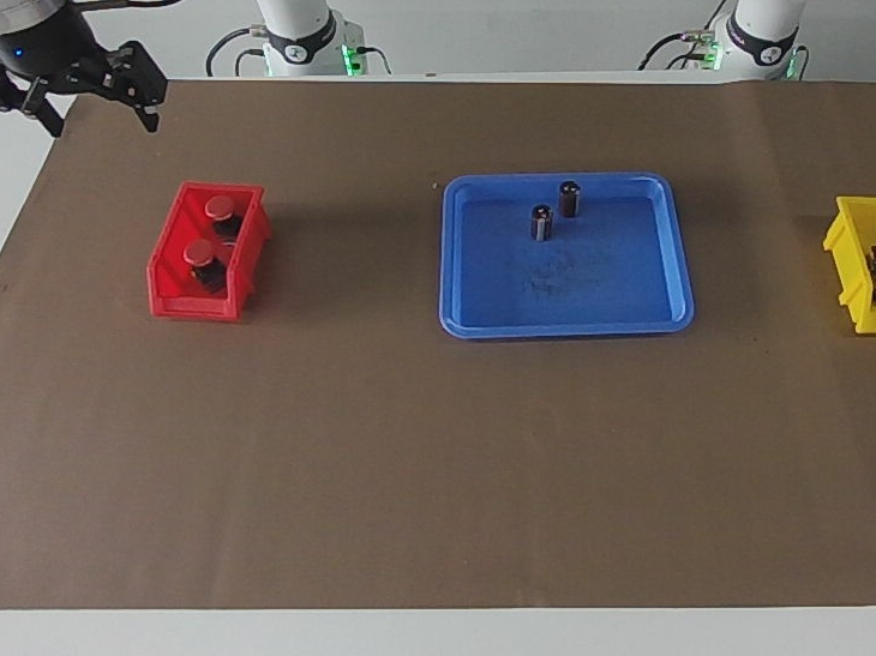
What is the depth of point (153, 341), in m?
0.954
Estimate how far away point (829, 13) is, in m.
1.941
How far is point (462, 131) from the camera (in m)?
1.177
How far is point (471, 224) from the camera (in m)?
1.067
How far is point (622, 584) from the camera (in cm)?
79.4
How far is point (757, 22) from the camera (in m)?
1.268
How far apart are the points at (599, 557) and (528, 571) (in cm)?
8.0
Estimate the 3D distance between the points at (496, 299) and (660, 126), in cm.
41.6
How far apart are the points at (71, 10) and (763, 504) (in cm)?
85.6
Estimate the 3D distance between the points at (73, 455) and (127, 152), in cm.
47.6
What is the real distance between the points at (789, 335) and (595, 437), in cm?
29.7
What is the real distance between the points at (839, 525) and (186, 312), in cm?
83.5
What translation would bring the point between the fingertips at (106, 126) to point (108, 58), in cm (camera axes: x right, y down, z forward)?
4.9, -5.0, -8.1
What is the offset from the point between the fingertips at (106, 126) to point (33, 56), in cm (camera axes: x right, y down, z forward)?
1.8, -3.9, -13.5
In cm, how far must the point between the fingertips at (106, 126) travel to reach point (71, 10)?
15.3
